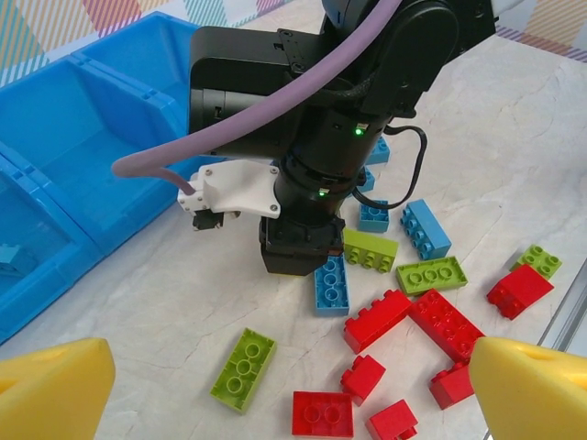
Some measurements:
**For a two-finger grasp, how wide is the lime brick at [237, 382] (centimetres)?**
Roughly 3.4 cm.

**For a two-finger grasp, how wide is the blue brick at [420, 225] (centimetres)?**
Roughly 3.2 cm.

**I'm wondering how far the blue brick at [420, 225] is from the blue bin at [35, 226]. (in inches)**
Just about 17.9 in.

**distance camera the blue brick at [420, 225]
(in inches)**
Approximately 15.0 in.

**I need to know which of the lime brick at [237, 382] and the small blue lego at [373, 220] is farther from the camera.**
The small blue lego is deeper.

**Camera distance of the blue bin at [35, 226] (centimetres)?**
The blue bin at [35, 226] sits about 43.9 cm away.

